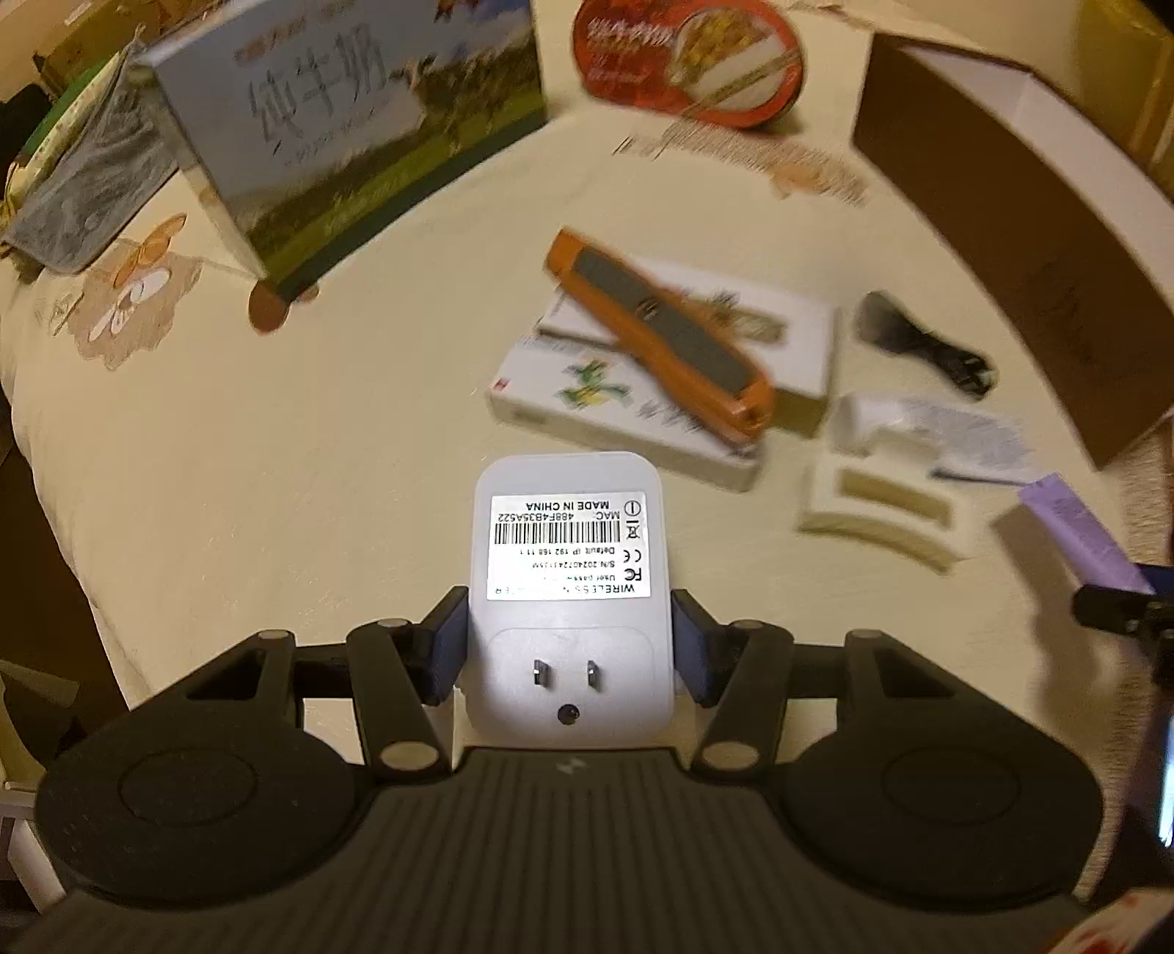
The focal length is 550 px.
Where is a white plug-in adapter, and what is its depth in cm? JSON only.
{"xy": [569, 664], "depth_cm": 13.3}
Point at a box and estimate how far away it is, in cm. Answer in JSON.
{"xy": [312, 120], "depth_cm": 26.1}
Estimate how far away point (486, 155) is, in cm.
39.1
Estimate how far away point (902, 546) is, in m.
0.227
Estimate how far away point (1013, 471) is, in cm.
23.6
